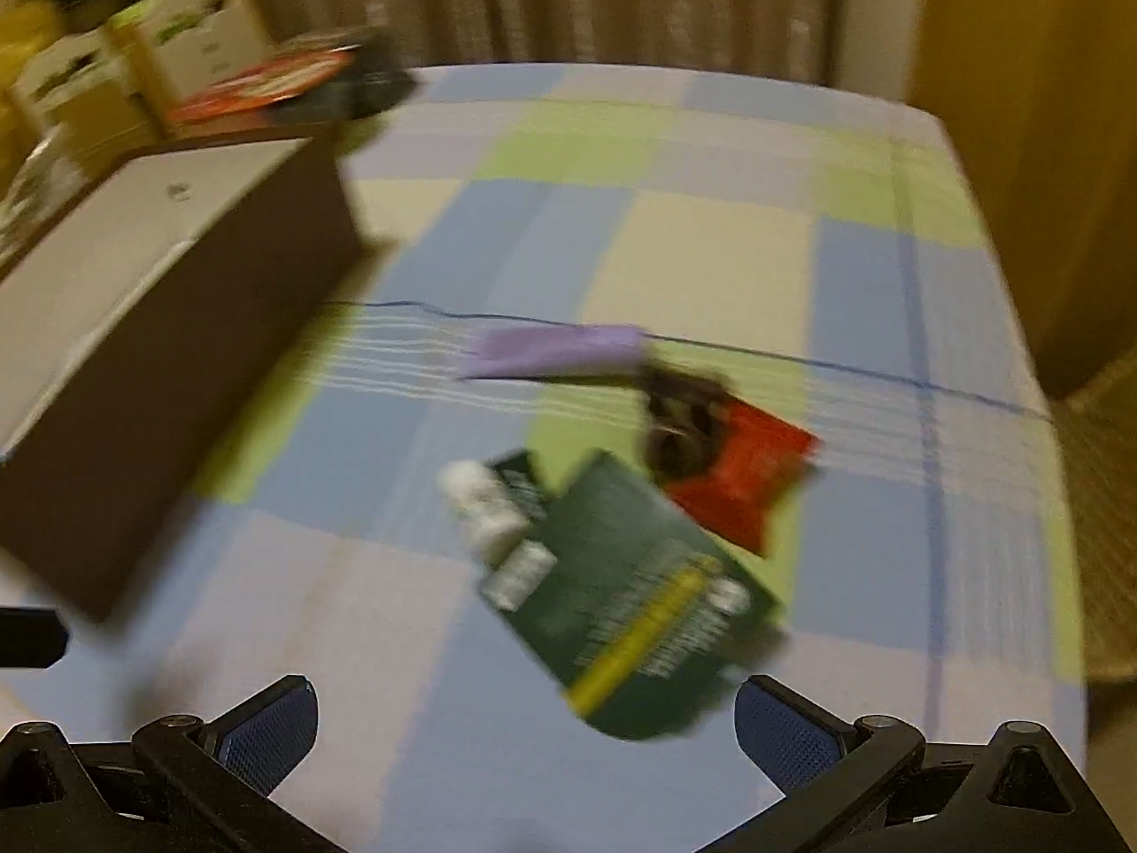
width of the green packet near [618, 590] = 4.4 inches
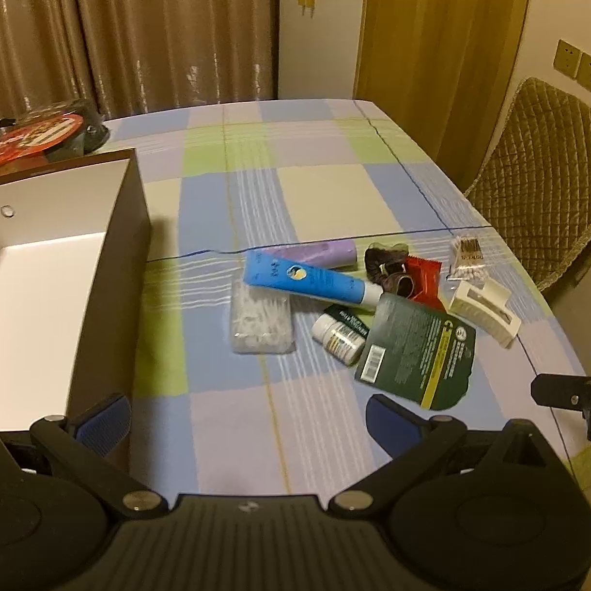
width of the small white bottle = 1.1 inches
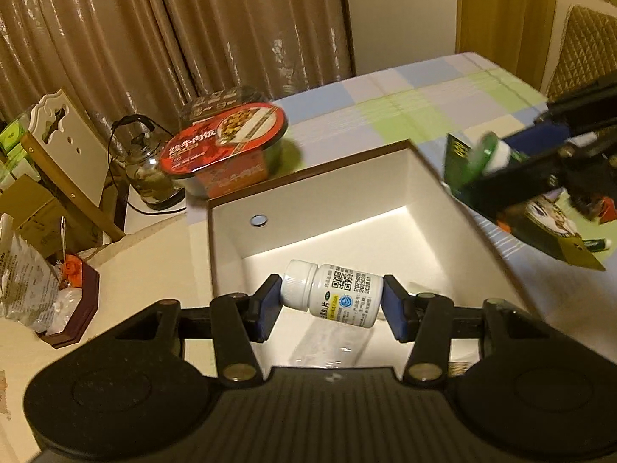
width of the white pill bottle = 1.0 inches
